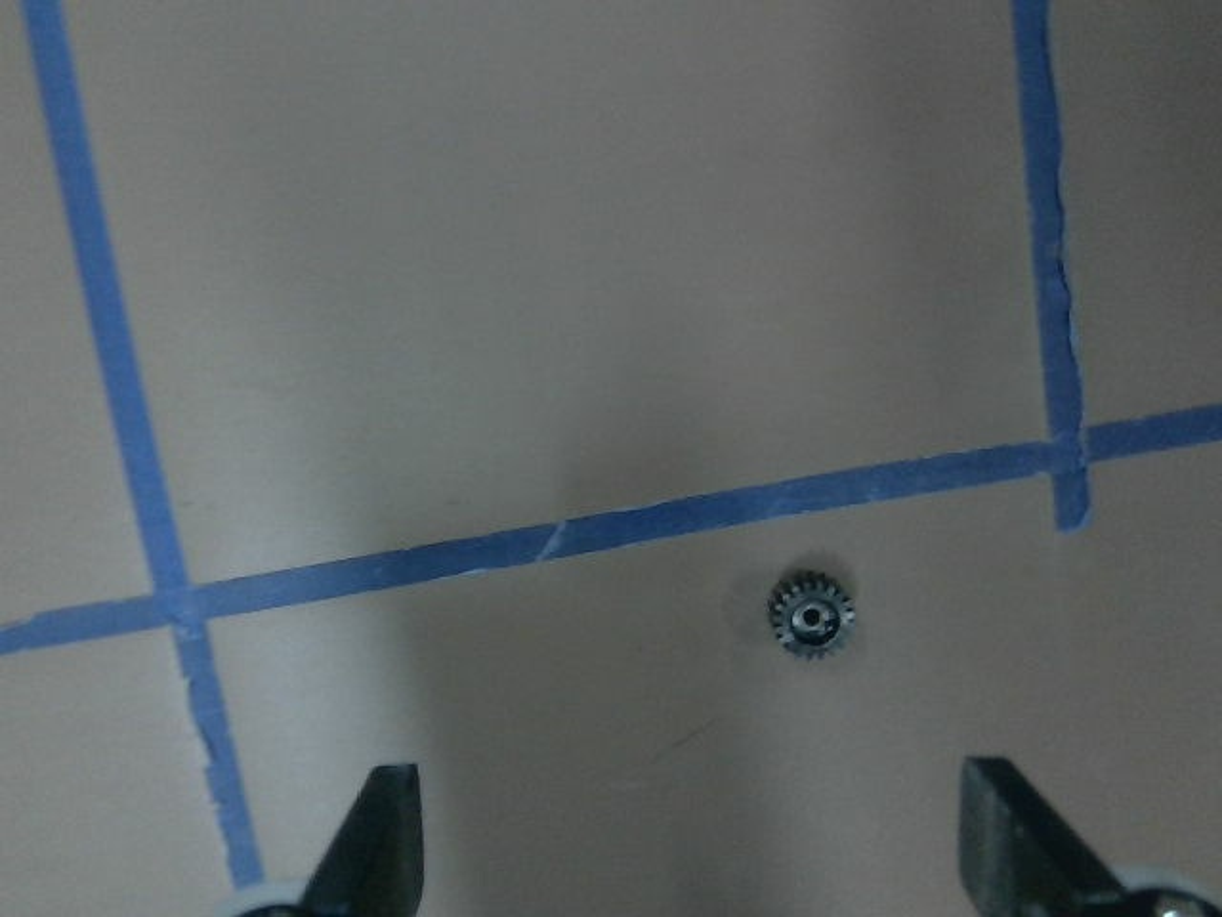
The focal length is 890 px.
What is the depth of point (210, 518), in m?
0.241
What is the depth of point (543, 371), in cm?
23.4
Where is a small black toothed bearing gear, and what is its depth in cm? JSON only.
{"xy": [812, 616], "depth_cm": 24.2}
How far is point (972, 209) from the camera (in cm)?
22.7
